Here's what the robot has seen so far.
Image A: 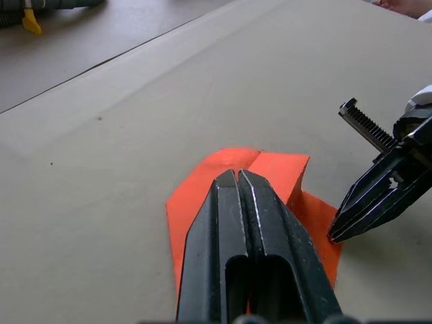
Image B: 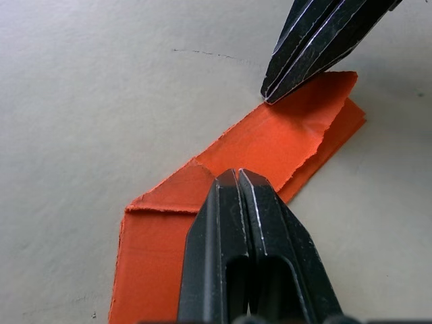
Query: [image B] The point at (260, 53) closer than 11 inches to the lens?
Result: yes
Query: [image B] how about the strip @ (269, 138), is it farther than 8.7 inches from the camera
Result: no
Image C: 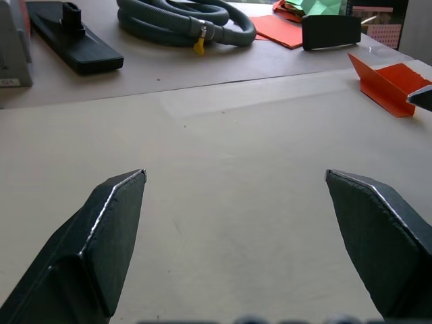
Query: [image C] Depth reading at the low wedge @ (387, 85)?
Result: 13.7 inches
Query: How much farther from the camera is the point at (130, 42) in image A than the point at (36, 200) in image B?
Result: 8.6 inches
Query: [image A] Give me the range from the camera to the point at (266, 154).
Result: 7.9 inches
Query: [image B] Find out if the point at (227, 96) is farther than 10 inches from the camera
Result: no
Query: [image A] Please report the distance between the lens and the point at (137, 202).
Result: 7.3 inches
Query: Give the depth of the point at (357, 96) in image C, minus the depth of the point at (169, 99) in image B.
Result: 8.6 inches
